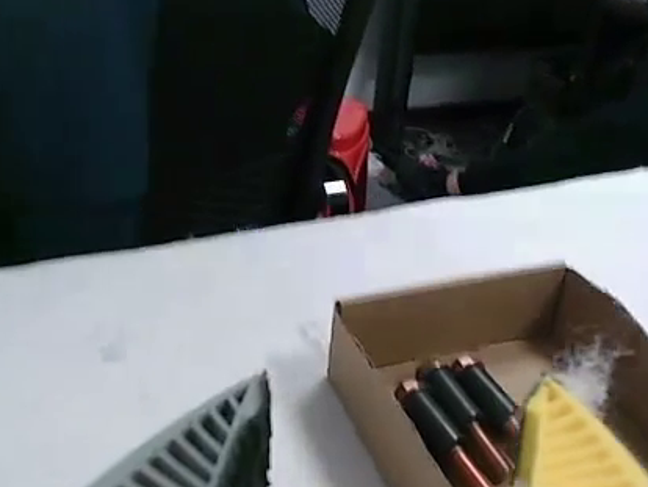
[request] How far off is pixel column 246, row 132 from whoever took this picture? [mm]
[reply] Approx. 651 mm
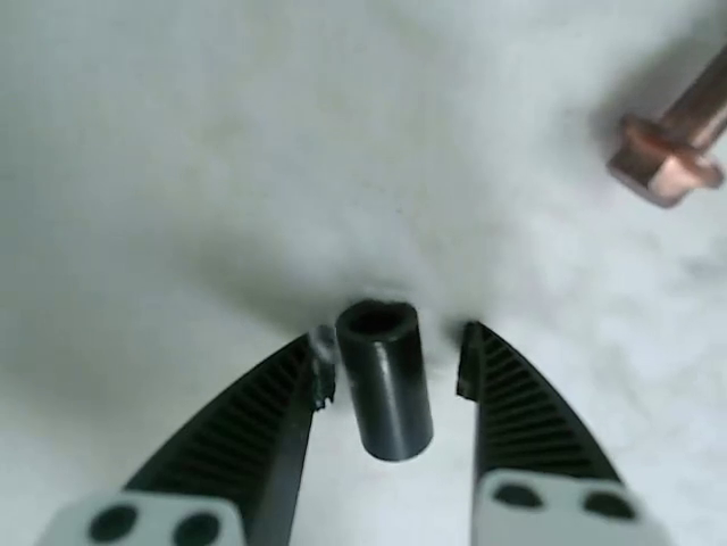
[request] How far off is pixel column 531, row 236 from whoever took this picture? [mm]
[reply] Approx. 97 mm
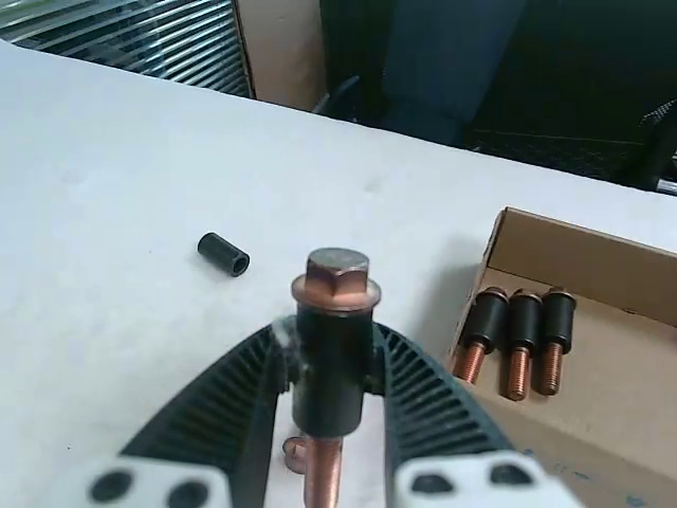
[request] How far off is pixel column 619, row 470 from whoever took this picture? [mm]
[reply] Approx. 183 mm
